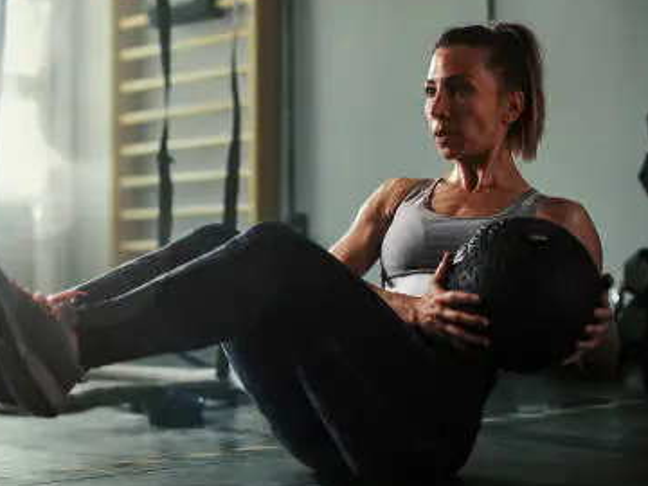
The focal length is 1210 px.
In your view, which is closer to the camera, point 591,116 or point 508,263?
point 508,263

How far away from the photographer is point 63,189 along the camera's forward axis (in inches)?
243

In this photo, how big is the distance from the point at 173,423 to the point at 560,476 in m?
1.12

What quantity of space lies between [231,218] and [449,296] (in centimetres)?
94

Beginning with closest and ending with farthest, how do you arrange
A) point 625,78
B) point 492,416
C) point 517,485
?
point 517,485, point 492,416, point 625,78

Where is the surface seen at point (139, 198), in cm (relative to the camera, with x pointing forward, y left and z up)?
(589, 90, 22)

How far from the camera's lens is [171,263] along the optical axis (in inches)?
66.1

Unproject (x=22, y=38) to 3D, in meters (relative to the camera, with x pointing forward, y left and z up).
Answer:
(6.16, 1.54, 1.04)

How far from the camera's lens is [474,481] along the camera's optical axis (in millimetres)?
2082

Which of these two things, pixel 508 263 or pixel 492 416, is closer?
pixel 508 263

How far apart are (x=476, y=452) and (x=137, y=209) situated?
3563 millimetres

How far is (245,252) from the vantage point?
4.87ft

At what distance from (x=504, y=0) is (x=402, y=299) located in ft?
10.4

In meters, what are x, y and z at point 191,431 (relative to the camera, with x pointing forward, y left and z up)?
(2.87, 0.32, -0.45)

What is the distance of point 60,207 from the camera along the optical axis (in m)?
6.14

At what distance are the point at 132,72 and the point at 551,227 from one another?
4523 millimetres

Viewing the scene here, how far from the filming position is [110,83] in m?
5.81

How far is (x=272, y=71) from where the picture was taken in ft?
17.3

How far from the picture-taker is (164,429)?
291 cm

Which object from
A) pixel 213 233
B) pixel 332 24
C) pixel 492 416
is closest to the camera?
pixel 213 233

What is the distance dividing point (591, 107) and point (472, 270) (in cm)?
302

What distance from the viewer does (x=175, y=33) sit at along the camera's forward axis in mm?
5713

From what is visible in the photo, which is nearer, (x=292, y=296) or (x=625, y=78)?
(x=292, y=296)
